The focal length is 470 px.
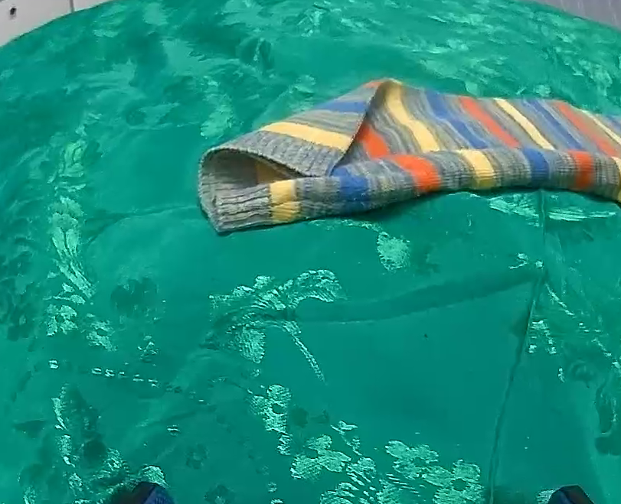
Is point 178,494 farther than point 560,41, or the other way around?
point 560,41

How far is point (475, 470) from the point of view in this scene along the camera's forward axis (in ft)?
0.371

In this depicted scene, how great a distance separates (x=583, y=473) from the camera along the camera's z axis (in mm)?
108

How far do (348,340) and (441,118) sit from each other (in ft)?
0.515

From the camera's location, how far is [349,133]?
21.8 cm

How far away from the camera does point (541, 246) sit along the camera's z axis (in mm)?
173

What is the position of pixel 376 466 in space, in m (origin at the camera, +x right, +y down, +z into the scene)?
(0.017, 0.057, 0.116)

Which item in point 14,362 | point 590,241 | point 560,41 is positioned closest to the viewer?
point 14,362

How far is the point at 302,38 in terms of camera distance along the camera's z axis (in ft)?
1.165

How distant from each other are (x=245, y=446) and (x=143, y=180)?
134 mm

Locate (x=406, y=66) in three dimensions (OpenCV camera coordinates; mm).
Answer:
(63, -133, 311)

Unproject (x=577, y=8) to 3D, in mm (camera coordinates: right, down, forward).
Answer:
(652, -685, 973)

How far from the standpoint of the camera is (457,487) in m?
0.110

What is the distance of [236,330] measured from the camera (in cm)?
14.7

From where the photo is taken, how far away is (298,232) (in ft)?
0.584

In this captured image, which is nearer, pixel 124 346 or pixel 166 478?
pixel 166 478

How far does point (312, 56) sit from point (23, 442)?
0.958ft

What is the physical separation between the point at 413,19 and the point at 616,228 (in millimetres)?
363

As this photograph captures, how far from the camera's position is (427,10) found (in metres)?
0.520

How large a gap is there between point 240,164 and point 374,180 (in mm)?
56

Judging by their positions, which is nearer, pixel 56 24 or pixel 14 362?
pixel 14 362

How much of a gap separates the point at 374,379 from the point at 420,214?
0.079 metres

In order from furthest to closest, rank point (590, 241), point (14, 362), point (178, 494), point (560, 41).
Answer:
point (560, 41)
point (590, 241)
point (14, 362)
point (178, 494)
